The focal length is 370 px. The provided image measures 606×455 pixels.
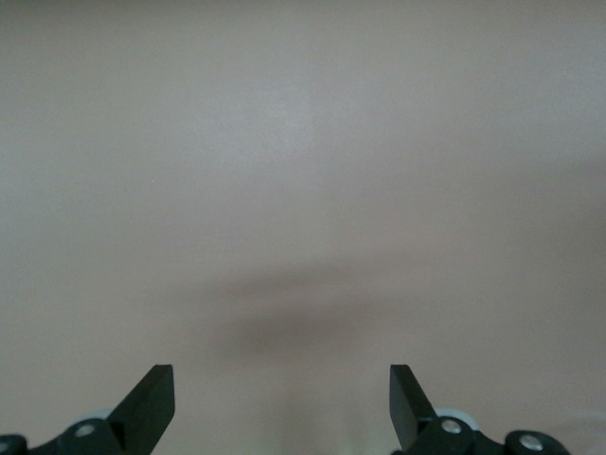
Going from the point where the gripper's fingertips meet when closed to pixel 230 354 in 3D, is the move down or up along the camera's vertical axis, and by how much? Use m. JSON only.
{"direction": "down", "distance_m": 0.149}

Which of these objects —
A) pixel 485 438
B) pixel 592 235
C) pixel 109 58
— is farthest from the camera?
pixel 592 235

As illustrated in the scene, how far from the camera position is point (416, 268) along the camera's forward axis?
0.626m

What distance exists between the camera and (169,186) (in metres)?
0.592

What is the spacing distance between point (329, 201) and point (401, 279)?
0.181 metres

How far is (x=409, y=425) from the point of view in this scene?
124 millimetres

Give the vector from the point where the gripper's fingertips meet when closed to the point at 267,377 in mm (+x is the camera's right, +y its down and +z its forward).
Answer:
(-57, 194, 477)

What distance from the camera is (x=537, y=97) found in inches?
23.46

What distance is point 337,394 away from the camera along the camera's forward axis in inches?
25.63

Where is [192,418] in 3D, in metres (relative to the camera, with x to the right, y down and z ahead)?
(-0.201, 0.331, 0.646)

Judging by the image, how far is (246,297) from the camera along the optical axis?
2.037 feet

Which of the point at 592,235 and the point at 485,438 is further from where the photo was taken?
the point at 592,235

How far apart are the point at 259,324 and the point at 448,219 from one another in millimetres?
366

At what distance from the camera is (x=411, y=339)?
0.643m

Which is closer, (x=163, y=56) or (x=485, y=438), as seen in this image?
(x=485, y=438)

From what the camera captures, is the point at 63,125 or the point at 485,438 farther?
the point at 63,125

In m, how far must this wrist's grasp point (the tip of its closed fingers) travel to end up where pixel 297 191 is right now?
0.455

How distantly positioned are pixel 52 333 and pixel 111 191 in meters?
0.265

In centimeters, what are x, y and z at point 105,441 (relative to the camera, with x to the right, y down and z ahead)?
(-5.5, 5.7, 10.0)

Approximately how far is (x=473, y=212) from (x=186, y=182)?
0.480m

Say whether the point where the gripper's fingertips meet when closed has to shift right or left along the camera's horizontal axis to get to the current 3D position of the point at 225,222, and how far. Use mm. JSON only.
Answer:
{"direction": "left", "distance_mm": 121}

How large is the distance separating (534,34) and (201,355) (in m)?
0.763

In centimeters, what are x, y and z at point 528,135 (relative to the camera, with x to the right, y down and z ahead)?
(37.0, -16.0, 60.4)

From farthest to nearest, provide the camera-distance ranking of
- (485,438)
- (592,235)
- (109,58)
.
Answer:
(592,235) > (109,58) > (485,438)

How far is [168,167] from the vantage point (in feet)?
1.930

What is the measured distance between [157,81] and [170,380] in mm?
537

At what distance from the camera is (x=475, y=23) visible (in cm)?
57.7
